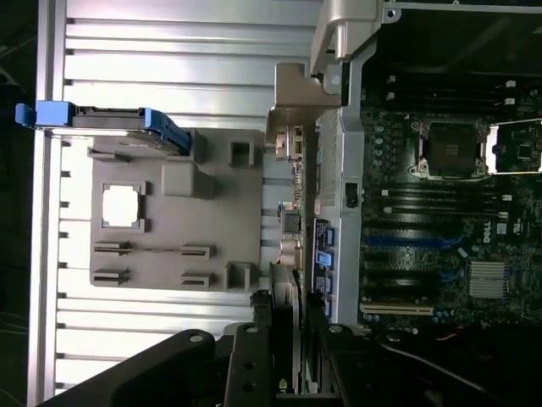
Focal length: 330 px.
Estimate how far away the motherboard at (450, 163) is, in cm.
40.9
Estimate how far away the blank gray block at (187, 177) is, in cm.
28.3
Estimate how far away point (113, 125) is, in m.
0.276
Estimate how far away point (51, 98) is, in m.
0.435
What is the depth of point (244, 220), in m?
0.425
